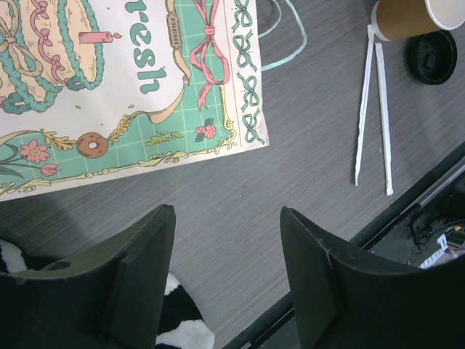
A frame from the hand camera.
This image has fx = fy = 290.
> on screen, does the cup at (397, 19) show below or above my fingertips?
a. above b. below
a.
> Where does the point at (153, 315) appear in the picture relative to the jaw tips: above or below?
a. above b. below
b.
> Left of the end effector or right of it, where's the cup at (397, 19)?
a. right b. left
a.
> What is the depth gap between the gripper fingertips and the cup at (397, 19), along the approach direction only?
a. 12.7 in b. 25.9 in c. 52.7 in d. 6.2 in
a.
